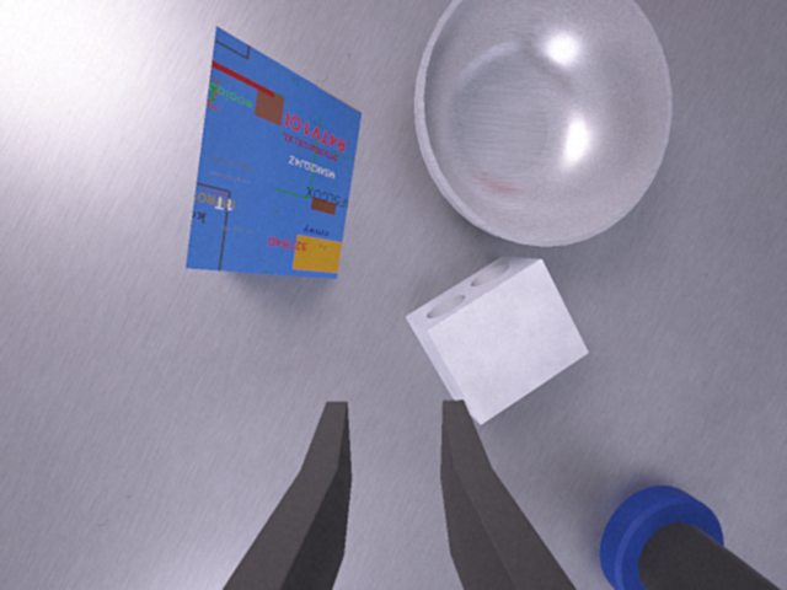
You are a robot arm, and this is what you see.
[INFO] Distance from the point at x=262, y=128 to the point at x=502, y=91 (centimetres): 15.3 cm
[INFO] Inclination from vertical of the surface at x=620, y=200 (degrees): 9°
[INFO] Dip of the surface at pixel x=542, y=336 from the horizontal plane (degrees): 0°
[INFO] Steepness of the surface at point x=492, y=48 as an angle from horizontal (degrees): 40°
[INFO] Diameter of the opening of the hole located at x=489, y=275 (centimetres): 2.5 cm
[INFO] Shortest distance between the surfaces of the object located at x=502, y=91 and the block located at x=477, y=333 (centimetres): 0.8 cm
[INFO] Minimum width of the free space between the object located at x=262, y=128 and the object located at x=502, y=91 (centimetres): 3.8 cm
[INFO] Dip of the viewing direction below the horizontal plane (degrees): 77°
